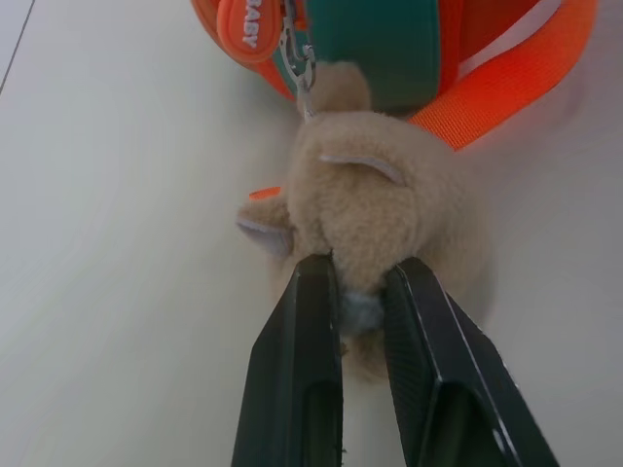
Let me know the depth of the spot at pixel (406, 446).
7.0 cm
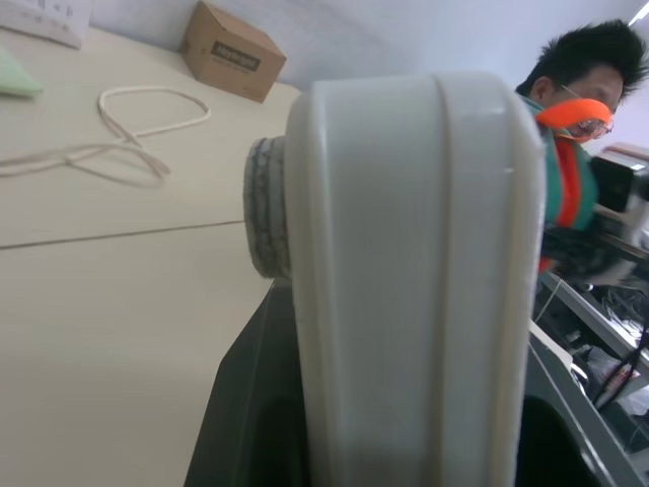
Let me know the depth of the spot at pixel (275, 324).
6.9 cm
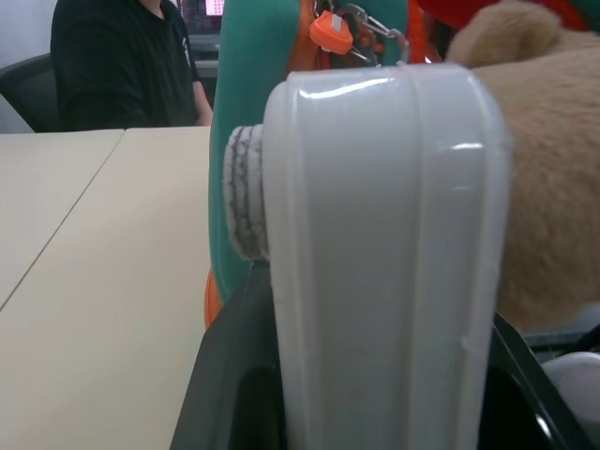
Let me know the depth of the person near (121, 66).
86.5 cm
